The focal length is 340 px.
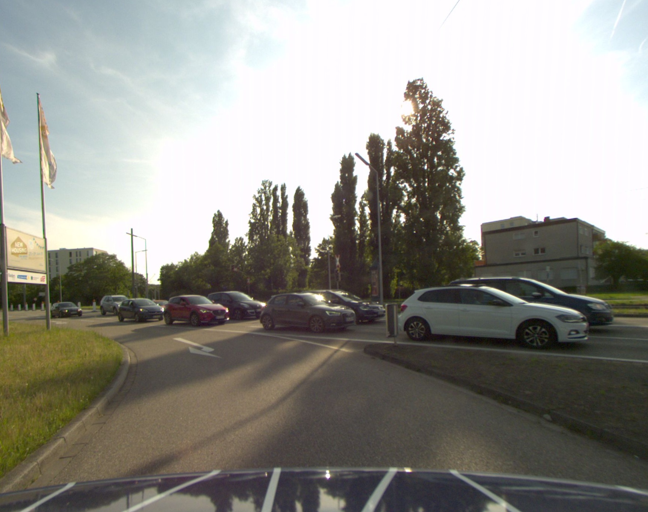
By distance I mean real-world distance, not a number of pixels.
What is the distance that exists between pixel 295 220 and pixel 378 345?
2674 inches

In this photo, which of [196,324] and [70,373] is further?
[196,324]

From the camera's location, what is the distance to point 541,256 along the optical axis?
207 ft

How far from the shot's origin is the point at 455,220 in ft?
156

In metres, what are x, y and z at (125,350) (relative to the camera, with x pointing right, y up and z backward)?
(-6.48, -3.03, -10.09)

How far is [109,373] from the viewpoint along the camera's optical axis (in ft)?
18.9

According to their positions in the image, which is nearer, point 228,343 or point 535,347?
point 535,347

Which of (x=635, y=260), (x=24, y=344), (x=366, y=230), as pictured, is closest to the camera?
(x=24, y=344)

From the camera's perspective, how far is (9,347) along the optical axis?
32.4ft

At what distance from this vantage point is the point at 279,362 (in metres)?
7.79

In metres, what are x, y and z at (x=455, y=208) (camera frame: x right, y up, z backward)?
(16.28, 5.75, -47.71)

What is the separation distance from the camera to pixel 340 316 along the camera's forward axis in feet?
38.2

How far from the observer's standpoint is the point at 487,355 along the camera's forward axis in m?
8.19

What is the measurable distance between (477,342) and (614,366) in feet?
7.63

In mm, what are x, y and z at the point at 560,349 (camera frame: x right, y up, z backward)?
(4789, -1985, -7634)

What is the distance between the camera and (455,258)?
50815 mm

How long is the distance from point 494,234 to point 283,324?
64.6m

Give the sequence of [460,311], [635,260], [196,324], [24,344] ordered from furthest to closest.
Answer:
[635,260] > [196,324] > [24,344] > [460,311]

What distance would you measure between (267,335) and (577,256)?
62.0 meters

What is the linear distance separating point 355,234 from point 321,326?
5209 cm

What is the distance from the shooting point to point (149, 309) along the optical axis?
768 inches

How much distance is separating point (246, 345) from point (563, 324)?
311 inches
